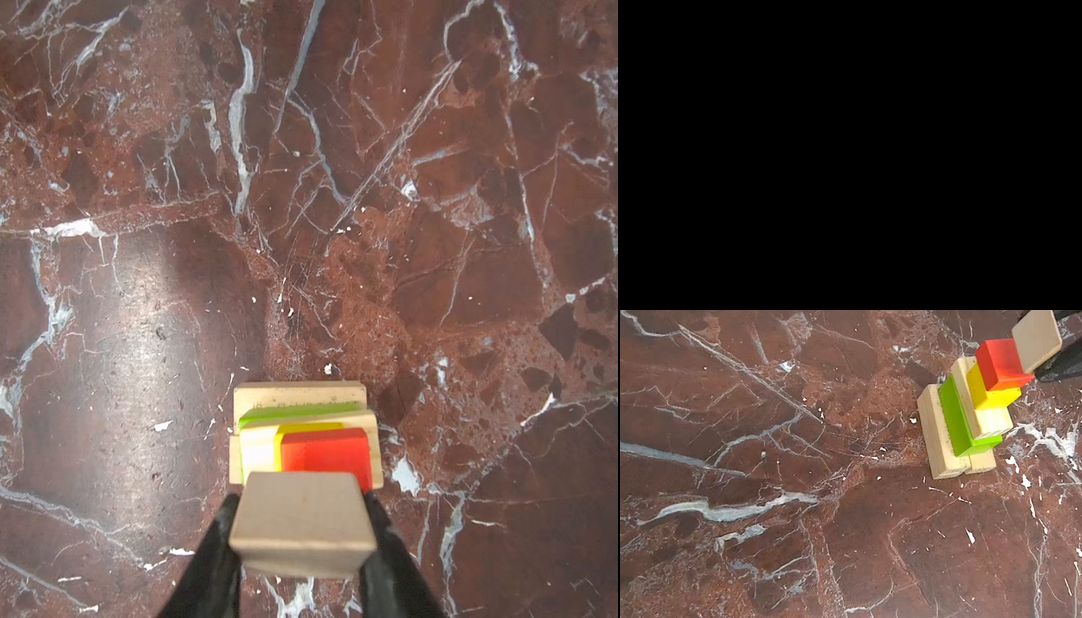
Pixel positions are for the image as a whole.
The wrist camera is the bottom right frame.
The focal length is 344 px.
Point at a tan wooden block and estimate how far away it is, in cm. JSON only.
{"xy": [1038, 335], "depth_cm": 19.8}
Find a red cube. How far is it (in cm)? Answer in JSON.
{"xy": [1000, 362], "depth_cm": 23.3}
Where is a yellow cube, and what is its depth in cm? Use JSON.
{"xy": [979, 390], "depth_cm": 25.2}
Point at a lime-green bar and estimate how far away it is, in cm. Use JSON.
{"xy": [958, 422], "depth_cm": 28.4}
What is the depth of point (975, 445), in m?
0.274
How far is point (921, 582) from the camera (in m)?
0.290
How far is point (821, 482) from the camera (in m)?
0.290
